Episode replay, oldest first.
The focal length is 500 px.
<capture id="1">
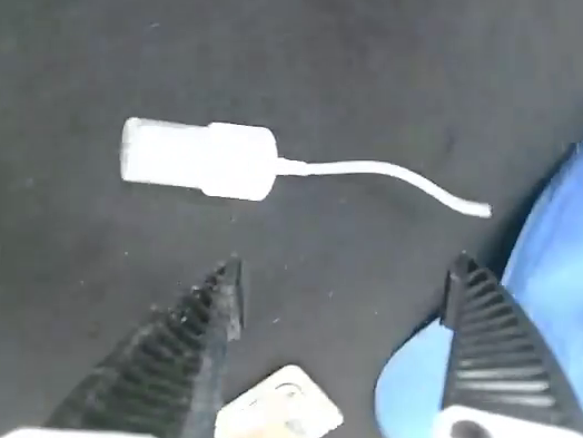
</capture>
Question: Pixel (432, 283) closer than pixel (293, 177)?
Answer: No

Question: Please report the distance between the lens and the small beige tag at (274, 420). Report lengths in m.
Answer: Approximately 0.278 m

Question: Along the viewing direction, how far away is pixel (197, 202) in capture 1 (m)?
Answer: Approximately 0.185 m

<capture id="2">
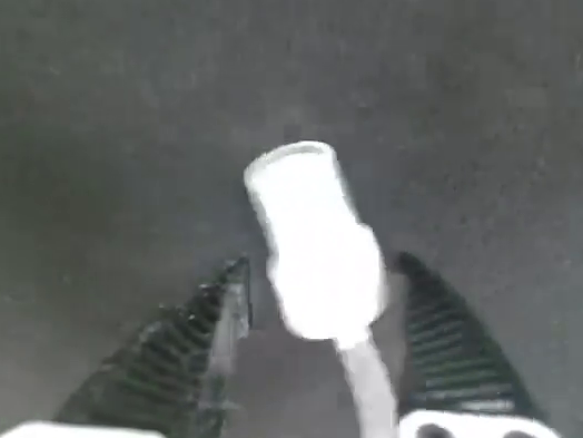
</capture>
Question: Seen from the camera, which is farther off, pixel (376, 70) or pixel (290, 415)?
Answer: Pixel (290, 415)

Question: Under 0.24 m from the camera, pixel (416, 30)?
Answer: Yes

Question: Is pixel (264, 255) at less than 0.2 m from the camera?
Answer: Yes

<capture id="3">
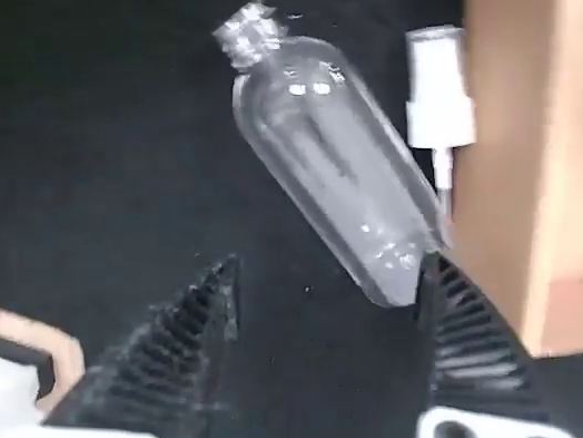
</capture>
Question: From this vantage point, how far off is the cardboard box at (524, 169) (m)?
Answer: Approximately 0.163 m

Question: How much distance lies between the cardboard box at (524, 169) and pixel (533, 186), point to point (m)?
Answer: Approximately 0.007 m

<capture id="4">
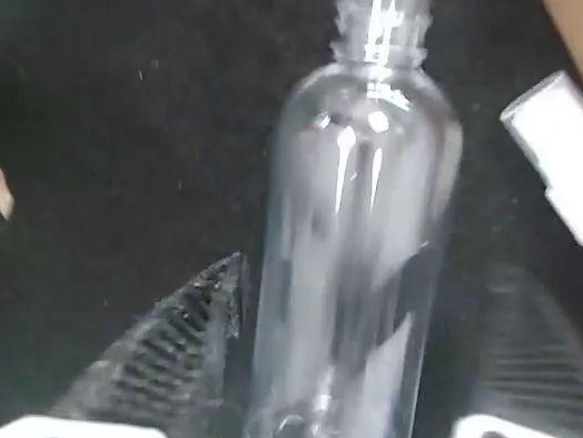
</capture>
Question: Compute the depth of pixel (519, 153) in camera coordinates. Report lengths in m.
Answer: Approximately 0.142 m

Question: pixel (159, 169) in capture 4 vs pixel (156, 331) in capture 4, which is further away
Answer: Pixel (159, 169) in capture 4

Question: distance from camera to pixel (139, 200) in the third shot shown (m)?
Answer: Approximately 0.183 m

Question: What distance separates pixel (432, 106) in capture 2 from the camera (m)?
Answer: Approximately 0.115 m

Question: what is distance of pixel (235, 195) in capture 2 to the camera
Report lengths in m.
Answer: Approximately 0.120 m

